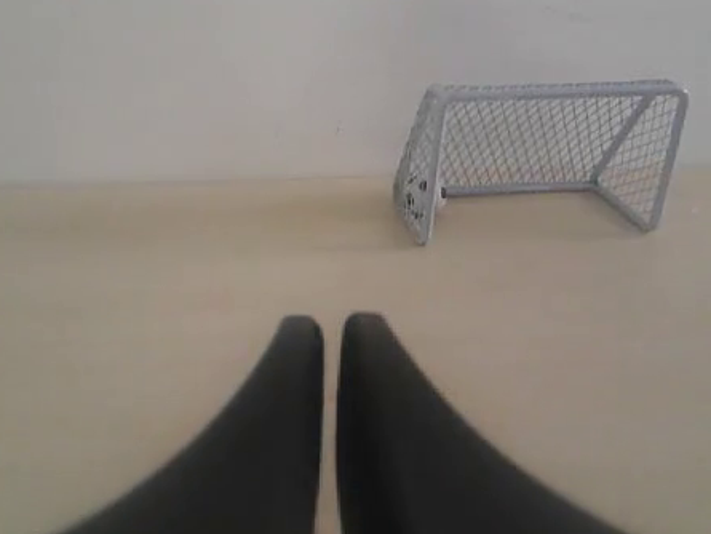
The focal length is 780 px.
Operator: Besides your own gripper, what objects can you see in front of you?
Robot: A small grey goal with a net and a black-and-white ball by its left side.
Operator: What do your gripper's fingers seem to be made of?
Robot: Rubber or plastic.
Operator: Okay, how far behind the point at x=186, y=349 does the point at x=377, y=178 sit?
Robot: ~23.5 centimetres.
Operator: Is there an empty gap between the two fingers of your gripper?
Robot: Yes, a narrow one.
